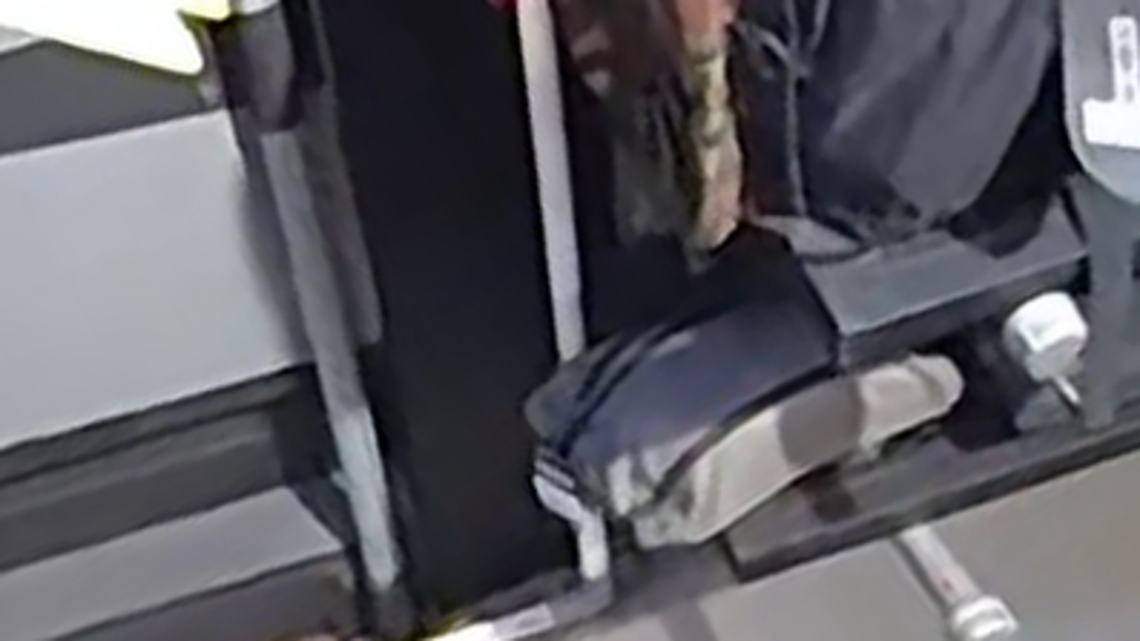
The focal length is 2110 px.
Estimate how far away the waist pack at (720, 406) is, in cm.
140.3
